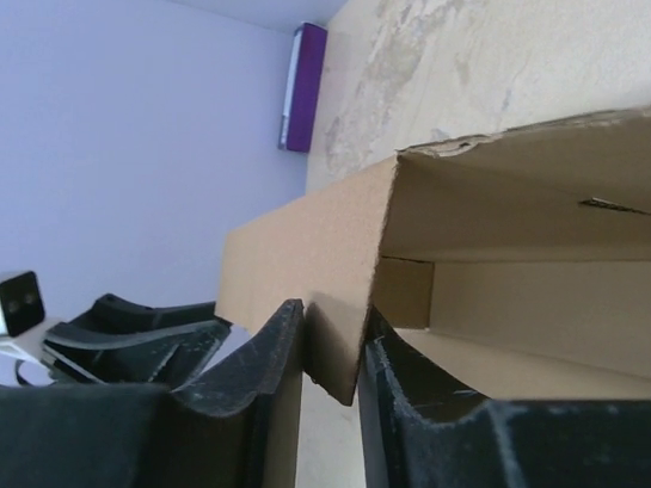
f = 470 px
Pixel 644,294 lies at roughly 223 mm from the camera.
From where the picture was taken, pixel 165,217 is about 703 mm away.
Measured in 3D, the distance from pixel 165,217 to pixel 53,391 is 705 mm.
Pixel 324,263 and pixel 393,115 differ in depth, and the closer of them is pixel 324,263.
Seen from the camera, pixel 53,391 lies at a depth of 35 mm.
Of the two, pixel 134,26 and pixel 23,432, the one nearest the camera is pixel 23,432.
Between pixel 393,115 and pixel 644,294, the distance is 328 mm.
